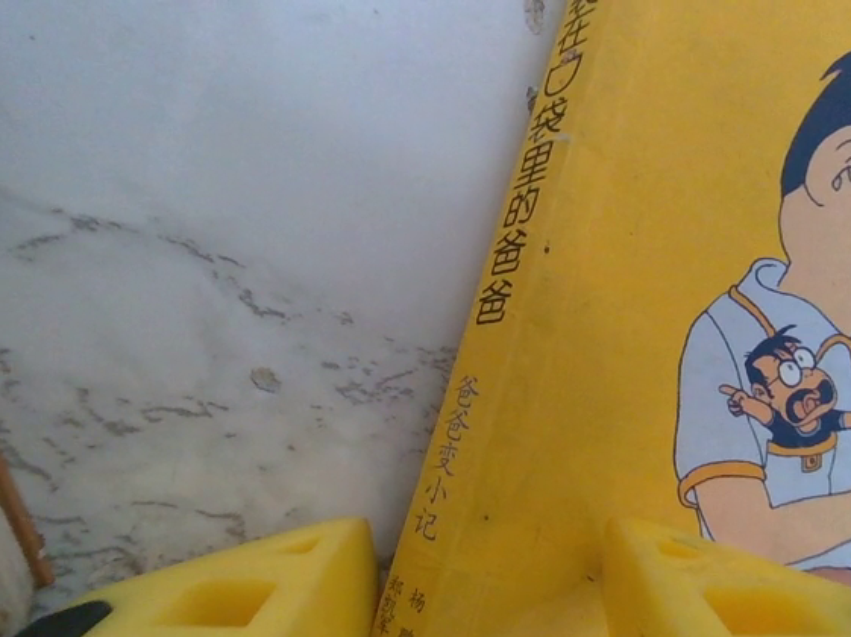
Would you need to slide right to line up with the cover at 680,228? (yes/no) -> yes
Along the approach axis only, how far from the fingertips to the cover at 680,228? Tell me briefly. -> 27 millimetres from the fingertips.
